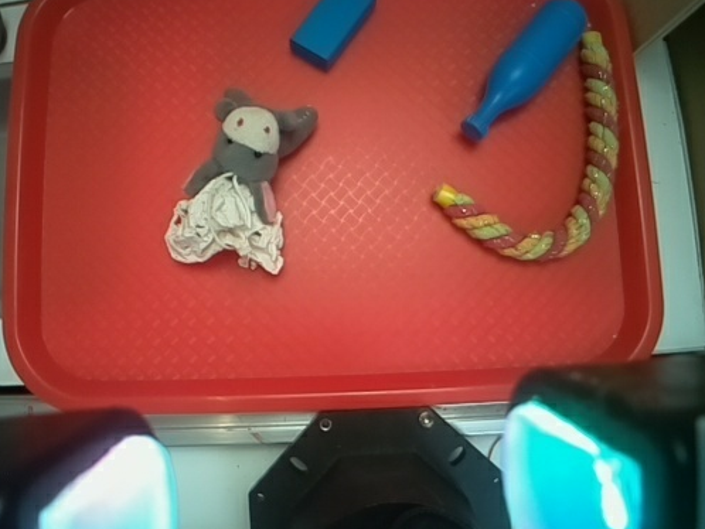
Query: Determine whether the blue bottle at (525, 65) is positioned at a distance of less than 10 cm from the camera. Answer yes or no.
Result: no
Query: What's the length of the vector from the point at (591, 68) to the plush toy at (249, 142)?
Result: 22.8 cm
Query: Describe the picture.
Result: A red tray holds a grey plush animal, crumpled white paper, a blue block, a blue bottle-shaped object and a colourful twisted rope-like item, with dark gripper parts at the bottom edge.
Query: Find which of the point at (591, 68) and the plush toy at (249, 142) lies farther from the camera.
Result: the point at (591, 68)
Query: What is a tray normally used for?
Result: Carrying or holding items
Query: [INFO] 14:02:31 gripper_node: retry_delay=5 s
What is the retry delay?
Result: The retry delay is 5 s.
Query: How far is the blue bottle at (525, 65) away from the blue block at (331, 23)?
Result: 12.3 cm
